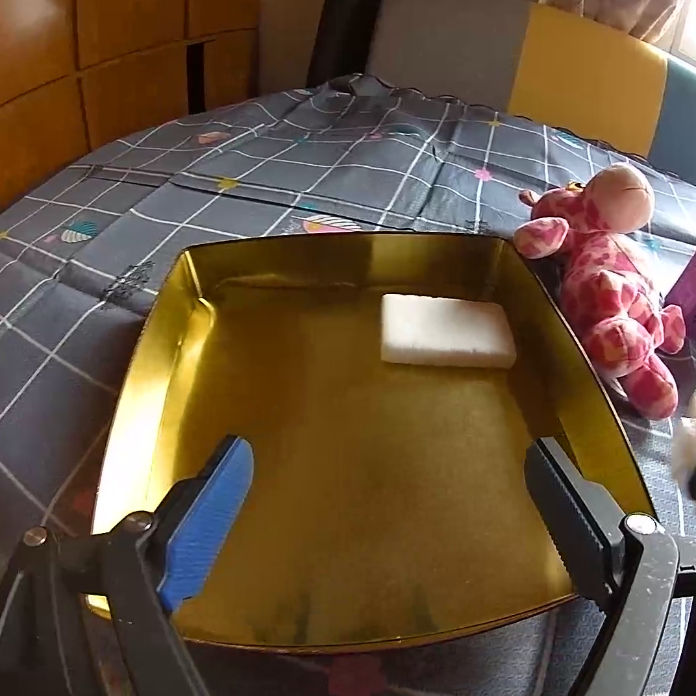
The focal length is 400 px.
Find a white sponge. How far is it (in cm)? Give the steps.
Location: (447, 329)
Edges: (381, 327), (513, 337)
Apparent size = √((513 - 381)² + (337 - 327)²) = 132 px
Actual size ≈ 9.7 cm
Distance from the camera = focal length × actual size / apparent size = 400 × 9.7 / 132 = 29.4 cm
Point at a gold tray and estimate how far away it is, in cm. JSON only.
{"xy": [144, 345], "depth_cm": 21.9}
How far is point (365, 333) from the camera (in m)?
0.301
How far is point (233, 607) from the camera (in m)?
0.158
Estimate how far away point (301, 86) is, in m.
1.163
